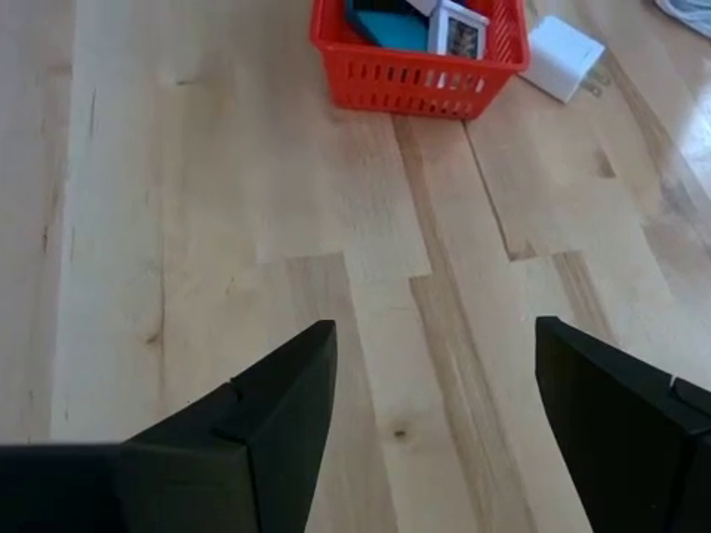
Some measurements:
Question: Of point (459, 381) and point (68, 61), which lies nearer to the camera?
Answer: Point (459, 381).

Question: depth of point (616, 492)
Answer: 0.071 m.

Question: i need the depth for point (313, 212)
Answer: 0.260 m.

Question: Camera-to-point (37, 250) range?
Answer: 0.243 m.

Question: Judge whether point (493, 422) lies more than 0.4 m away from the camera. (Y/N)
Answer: N.

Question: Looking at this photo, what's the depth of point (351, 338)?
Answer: 0.233 m.

